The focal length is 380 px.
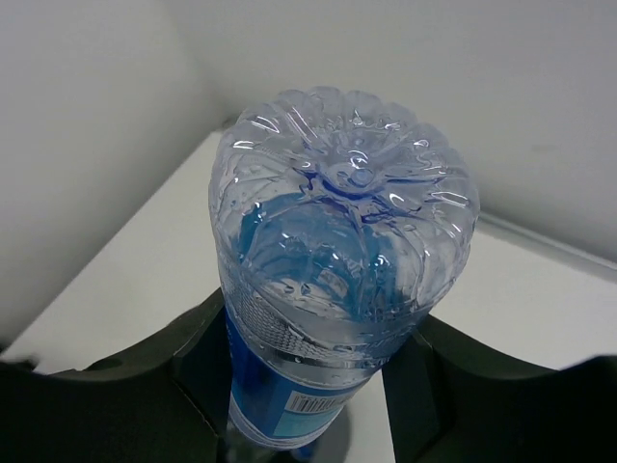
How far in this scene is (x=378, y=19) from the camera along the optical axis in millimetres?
491

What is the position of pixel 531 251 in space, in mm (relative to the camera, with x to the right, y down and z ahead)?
(339, 23, 590)

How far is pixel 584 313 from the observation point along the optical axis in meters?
0.52

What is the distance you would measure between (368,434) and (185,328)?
0.48 m

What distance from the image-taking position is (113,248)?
784mm

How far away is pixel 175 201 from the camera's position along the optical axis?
0.81 meters

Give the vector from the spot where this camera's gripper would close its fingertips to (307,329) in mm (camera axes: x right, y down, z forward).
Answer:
(1, 0, -60)

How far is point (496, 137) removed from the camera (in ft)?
1.71

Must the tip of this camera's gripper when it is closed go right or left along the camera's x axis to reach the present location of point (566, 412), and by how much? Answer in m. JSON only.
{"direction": "right", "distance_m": 0.031}

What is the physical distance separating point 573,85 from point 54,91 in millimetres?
826

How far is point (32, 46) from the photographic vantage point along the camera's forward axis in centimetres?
64.6

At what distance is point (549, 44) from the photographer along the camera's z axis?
1.294 feet

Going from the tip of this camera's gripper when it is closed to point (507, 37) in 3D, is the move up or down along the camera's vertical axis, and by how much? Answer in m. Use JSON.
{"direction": "up", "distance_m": 0.241}

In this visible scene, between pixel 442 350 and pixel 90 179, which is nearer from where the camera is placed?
pixel 442 350

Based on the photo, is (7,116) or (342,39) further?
(7,116)

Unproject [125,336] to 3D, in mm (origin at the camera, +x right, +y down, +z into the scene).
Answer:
(-335, 176, 665)

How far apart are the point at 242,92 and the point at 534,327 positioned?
27.55 inches

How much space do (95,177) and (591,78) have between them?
88.6cm

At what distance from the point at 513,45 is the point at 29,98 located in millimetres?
776

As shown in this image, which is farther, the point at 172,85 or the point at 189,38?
the point at 172,85

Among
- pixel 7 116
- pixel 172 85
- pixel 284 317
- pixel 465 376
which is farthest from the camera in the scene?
pixel 172 85

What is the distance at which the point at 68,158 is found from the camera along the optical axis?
0.77 metres

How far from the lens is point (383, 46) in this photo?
51.8 centimetres

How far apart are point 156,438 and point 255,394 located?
0.06m

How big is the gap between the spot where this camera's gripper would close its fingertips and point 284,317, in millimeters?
61

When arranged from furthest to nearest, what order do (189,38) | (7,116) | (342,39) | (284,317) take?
1. (189,38)
2. (7,116)
3. (342,39)
4. (284,317)

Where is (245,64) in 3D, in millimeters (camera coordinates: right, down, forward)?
(-136, -334, 733)
